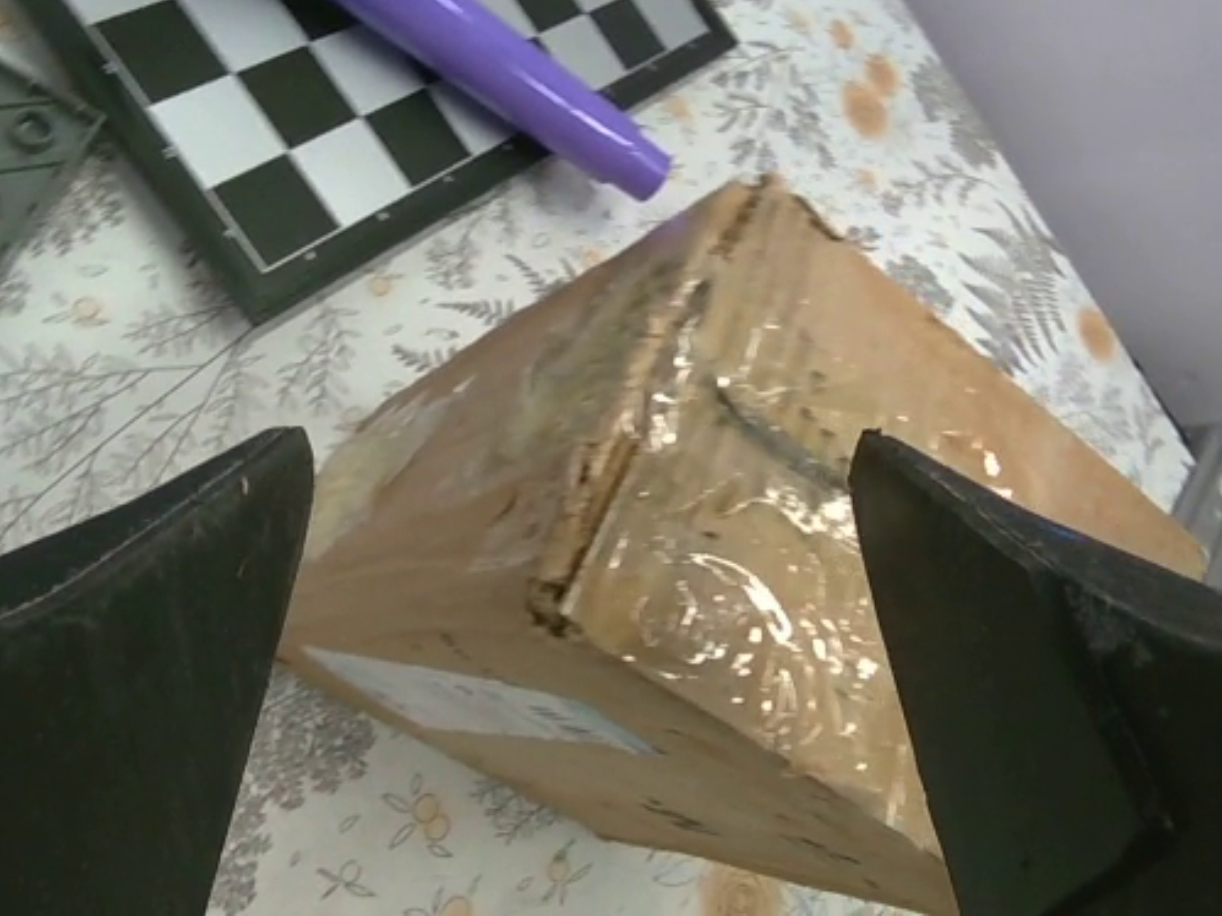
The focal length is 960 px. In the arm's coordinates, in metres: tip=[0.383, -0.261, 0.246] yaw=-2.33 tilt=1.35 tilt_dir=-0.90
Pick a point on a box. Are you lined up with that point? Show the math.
Box: pixel (586, 571)
Where the gripper would land if it went straight down: (497, 494)
Gap right in the picture ≈ 0.005 m
Gap up in the picture ≈ -0.017 m
Picture right, in the arm's axes = (cos(yaw), sin(yaw)) = (cos(-2.33), sin(-2.33)) = (-0.688, -0.725)
Picture up, in the arm's axes = (-sin(yaw), cos(yaw)) = (0.725, -0.688)
Move = gap right × picture right + gap up × picture up = 0.005 × (-0.688, -0.725) + (-0.017) × (0.725, -0.688) = (-0.016, 0.008) m
Goal = tip + move = (0.383, -0.261) + (-0.016, 0.008) = (0.367, -0.253) m
Length of the move = √((-0.016)² + 0.008²) = 0.018 m
Lined up (within 0.02 m)? 0.018 < 0.02, so yes
